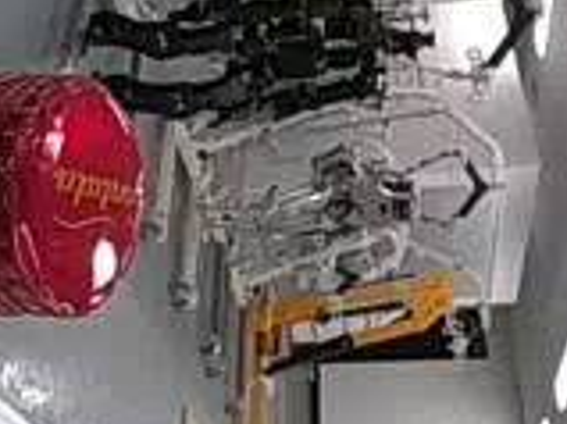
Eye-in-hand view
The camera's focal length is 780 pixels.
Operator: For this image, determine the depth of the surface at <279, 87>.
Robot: Around 3.208 m
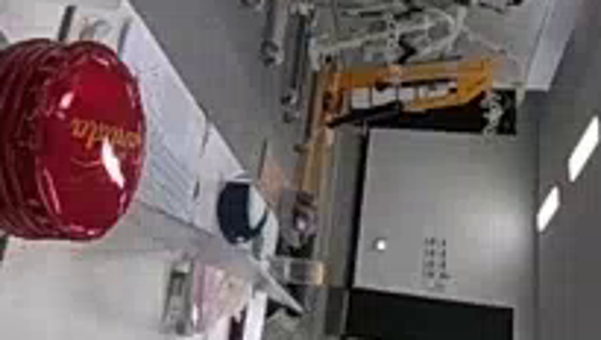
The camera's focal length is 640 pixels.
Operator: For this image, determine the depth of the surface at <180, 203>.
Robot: Around 1.062 m
